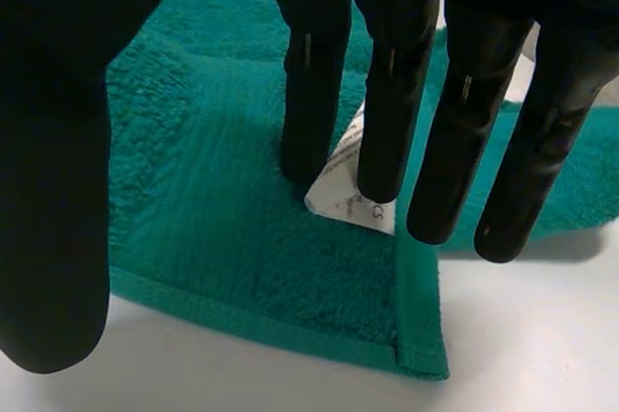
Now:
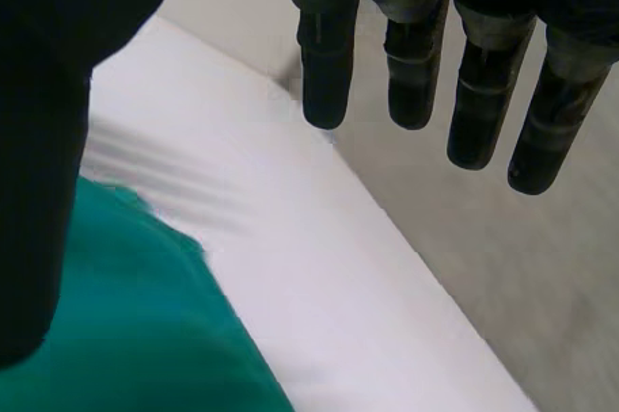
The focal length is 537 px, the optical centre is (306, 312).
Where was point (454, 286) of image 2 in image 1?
out of view
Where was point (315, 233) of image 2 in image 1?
out of view
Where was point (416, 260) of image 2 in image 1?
out of view
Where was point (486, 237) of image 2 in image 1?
out of view
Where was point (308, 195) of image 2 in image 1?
out of view
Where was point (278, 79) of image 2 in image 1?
out of view
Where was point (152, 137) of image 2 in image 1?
out of view
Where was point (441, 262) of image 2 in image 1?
out of view
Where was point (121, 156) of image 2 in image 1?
out of view
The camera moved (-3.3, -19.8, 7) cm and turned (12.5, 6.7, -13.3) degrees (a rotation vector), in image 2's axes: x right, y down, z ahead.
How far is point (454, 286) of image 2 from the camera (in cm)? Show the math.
In image 1: out of view, so can't triangulate
Depth: about 68.7 cm
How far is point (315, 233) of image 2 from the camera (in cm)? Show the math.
In image 1: out of view, so can't triangulate
Depth: about 52.9 cm
